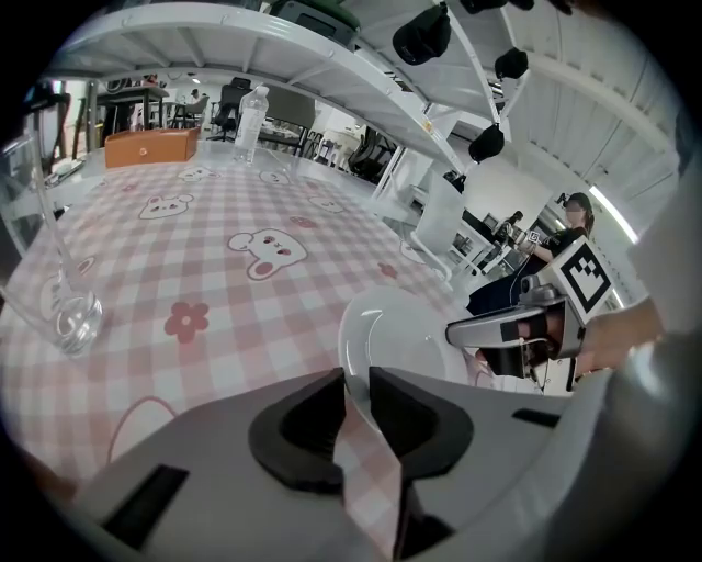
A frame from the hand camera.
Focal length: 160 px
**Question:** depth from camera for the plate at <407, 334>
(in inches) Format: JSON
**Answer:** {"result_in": 6.0}

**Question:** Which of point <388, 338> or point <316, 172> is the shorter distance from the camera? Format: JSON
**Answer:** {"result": "point <388, 338>"}

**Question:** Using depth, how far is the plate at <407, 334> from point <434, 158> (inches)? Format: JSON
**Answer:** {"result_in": 47.3}

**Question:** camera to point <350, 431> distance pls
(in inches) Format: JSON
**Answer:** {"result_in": 3.5}

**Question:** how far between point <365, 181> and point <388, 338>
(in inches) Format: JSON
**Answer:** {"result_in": 52.1}

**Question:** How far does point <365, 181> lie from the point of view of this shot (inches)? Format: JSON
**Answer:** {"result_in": 45.6}

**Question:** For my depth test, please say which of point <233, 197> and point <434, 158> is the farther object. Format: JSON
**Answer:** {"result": "point <434, 158>"}

